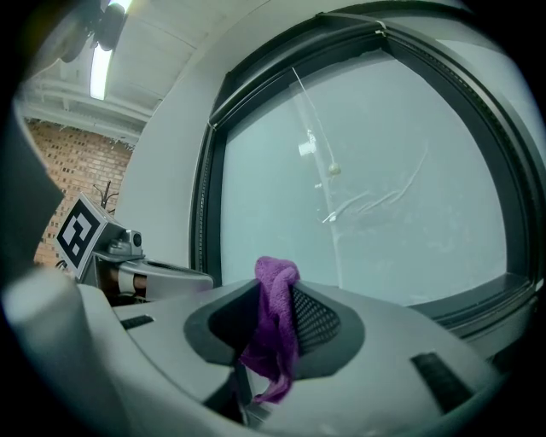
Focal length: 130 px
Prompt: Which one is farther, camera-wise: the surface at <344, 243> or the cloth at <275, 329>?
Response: The surface at <344, 243> is the farther one.

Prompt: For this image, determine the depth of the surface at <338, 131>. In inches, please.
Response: 10.2 inches or so.

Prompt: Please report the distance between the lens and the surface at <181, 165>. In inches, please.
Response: 18.9 inches, roughly.

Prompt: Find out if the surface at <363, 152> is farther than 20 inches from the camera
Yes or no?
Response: no

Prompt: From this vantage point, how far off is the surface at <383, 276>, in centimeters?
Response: It's 17.4 centimeters away.

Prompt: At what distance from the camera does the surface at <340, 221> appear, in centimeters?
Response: I'd estimate 23.7 centimeters.

